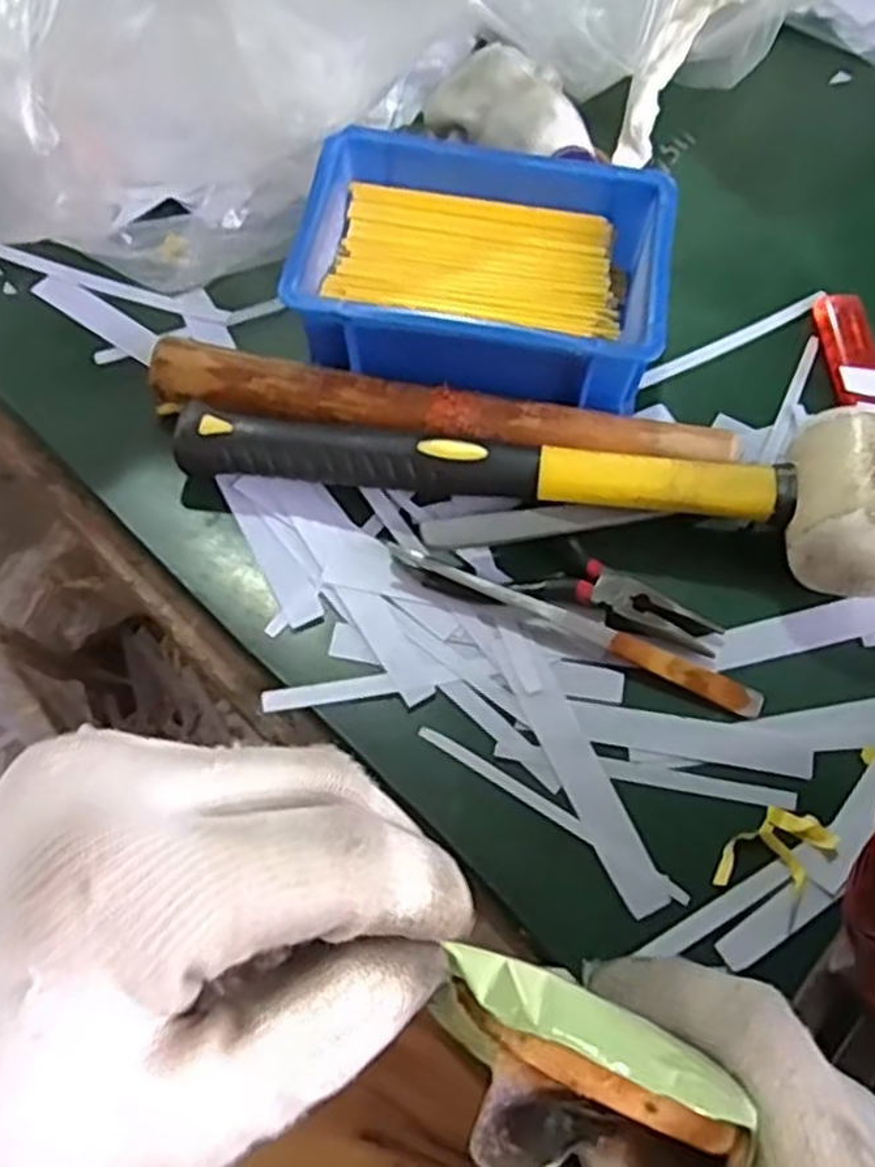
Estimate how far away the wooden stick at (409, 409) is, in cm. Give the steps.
Edge pixels: (148, 368), (737, 439)
True size ≈ 24.0 cm
Apparent size = √((737 − 148)² + (439 − 368)²) = 593 px
Focal length ≈ 890 px
Depth = focal length × true size ÷ apparent size = 890 × 24.0 ÷ 593 = 36.0 cm
